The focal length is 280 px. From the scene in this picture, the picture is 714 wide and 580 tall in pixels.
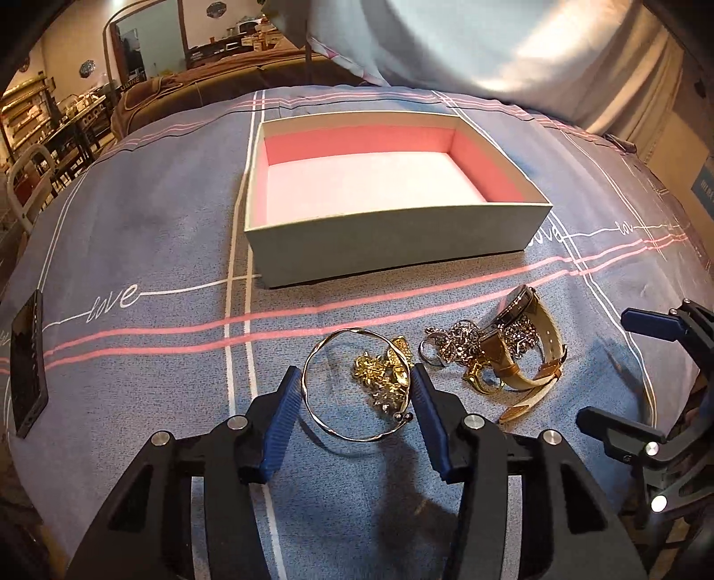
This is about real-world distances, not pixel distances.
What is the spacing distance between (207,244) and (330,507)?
0.618ft

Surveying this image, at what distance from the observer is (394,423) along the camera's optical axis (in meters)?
0.126

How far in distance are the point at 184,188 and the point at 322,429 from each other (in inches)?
9.82

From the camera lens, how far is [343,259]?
155mm

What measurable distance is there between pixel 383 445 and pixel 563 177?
41.6 cm

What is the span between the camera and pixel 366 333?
0.500ft

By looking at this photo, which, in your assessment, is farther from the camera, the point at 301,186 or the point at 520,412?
the point at 301,186

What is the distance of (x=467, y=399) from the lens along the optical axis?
13.2cm

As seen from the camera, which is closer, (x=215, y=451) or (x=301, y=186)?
(x=215, y=451)

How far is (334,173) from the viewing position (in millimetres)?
226

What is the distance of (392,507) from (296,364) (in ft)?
0.291

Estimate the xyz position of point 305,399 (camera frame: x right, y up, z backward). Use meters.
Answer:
(-0.026, -0.049, -0.129)

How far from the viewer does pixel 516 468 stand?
0.201ft

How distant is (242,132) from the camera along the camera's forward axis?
0.268 m

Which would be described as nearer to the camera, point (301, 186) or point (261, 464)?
point (261, 464)

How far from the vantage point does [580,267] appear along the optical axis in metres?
0.205

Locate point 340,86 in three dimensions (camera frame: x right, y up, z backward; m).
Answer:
(-0.028, 0.358, -0.355)

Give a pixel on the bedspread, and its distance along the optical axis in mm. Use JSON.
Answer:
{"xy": [134, 232], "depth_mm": 185}
